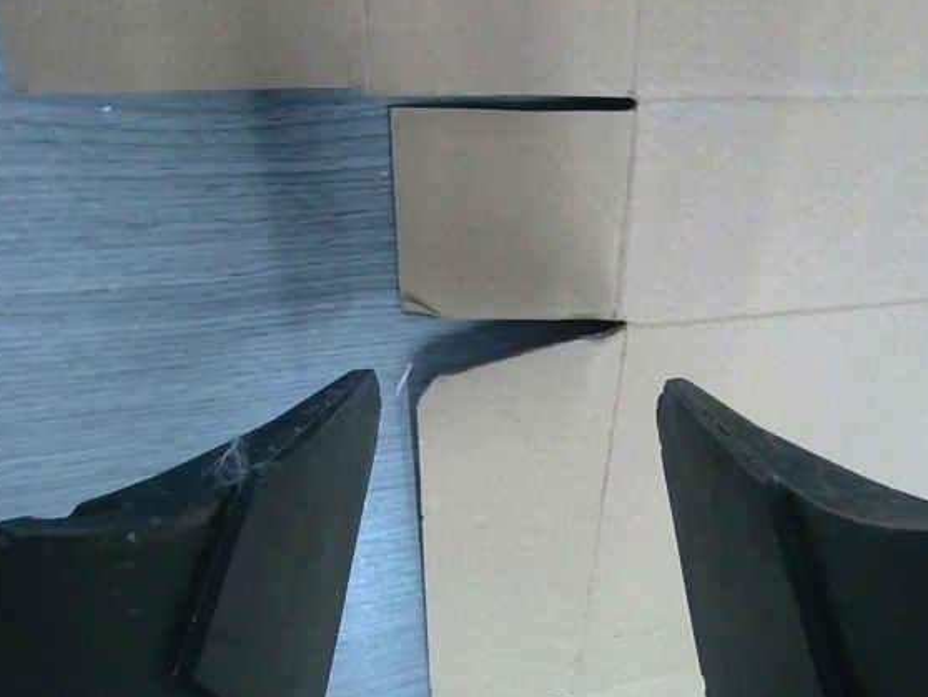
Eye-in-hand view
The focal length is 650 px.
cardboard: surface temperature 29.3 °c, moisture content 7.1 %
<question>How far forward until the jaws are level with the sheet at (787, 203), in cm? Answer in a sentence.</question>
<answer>Looking down the gripper's axis, the fingertips are behind the sheet at (787, 203) by 6.6 cm.</answer>
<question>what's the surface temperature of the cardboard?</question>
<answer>the cardboard's surface temperature is 29.3 °c.</answer>
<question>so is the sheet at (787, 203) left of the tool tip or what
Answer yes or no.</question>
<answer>no</answer>
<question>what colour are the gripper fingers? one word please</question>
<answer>black</answer>
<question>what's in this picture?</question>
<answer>a flattened piece of brown cardboard with cut flaps lies on a grey-blue wood-grain surface, with two dark gripper fingers at the bottom edges.</answer>
